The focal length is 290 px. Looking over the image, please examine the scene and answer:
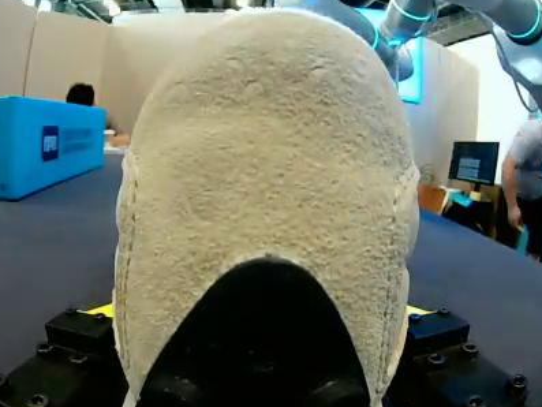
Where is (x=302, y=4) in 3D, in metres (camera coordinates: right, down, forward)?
(0.050, -0.297, 0.358)

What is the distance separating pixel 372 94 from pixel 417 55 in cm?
204.9

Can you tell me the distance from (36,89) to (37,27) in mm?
537

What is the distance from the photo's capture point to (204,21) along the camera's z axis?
2035mm

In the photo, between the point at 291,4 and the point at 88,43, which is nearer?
the point at 291,4

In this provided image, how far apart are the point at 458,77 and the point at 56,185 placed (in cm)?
303.9

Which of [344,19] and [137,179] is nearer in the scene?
[137,179]

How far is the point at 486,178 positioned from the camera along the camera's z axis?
1.884 metres

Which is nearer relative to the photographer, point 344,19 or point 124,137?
point 344,19

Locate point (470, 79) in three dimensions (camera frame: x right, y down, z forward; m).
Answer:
(2.025, -1.198, 2.198)

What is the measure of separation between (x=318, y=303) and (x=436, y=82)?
277.4cm

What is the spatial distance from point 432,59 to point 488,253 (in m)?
2.548

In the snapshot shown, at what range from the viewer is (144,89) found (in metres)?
2.143

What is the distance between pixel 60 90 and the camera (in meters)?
1.844

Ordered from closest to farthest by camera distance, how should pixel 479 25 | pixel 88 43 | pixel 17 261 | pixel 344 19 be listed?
pixel 17 261 → pixel 344 19 → pixel 88 43 → pixel 479 25

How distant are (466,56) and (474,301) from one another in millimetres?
3627

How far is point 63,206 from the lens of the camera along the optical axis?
0.953 ft

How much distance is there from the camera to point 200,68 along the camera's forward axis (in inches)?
2.28

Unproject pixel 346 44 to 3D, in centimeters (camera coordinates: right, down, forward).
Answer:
(1.8, -3.7, 5.9)

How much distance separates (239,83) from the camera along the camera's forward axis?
0.188 ft

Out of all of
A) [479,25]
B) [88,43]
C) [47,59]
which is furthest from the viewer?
[479,25]

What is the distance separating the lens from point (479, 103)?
2.411 meters

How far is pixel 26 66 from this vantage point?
1.477 meters
